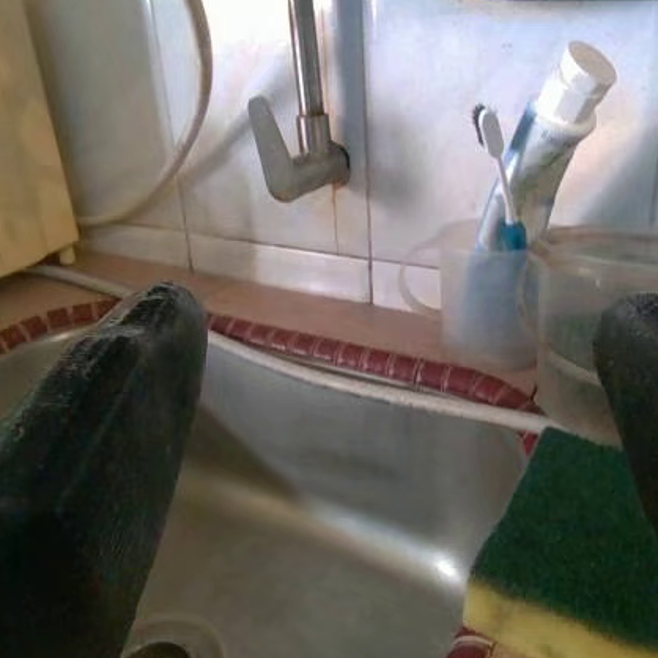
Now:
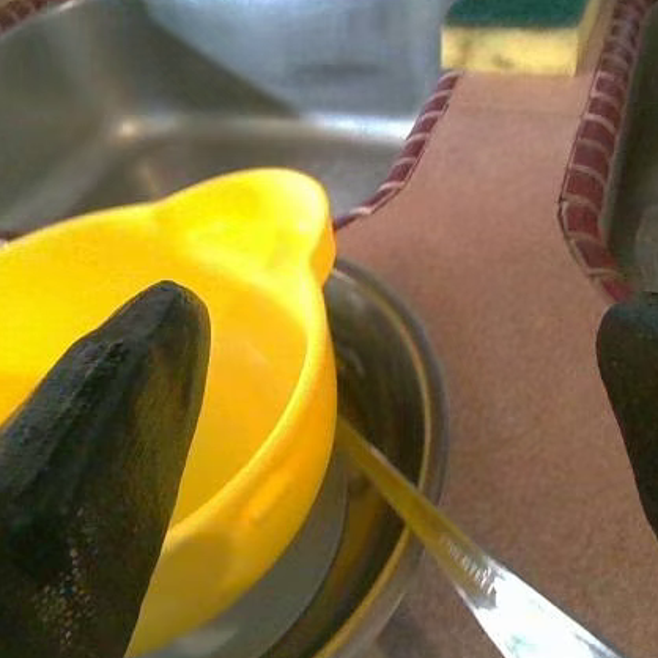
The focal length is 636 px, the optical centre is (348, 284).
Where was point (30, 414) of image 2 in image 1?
on the gripper
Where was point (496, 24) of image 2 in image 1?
[549, 608]
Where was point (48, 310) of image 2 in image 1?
out of view
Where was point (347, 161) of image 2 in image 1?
[344, 574]
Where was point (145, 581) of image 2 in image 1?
on the gripper
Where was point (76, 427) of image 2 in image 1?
on the gripper
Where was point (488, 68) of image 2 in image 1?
[534, 655]
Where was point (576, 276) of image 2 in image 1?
out of view
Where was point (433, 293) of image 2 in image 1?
out of view
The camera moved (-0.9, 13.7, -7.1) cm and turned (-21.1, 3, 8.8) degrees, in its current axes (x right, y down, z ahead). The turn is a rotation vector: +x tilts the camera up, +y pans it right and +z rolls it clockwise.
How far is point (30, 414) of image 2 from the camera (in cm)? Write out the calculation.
Match in image 1: it moves with the camera, so can't triangulate
Depth ≈ 6.3 cm
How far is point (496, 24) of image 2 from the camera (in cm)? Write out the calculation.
Match in image 1: (549, 608)
Lens distortion: small
Corrected for the turn = (549, 608) rotated by (21.1, -3, -8.8) degrees = (520, 321)
Parallax in y = 321 − 24 = 297 px
Pixels from centre = 321 − 284 = 37 px
Depth = (focal length × move down − pixels from centre × move ahead) / parallax = (636 × 13.7 − 37 × (-7.1)) / 297 = (8713.2 − (-262.7)) / 297 = 8975.9 / 297 = 30.2 cm
